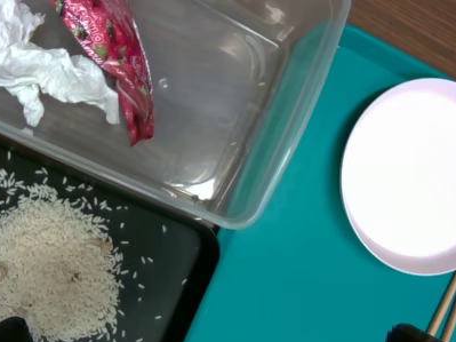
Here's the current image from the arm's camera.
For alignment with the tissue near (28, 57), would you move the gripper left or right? Left, I think.
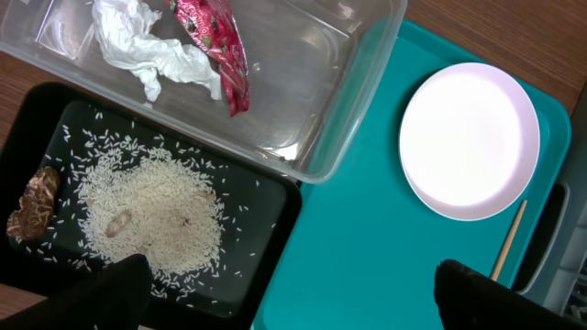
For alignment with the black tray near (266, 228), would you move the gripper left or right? Left, I think.
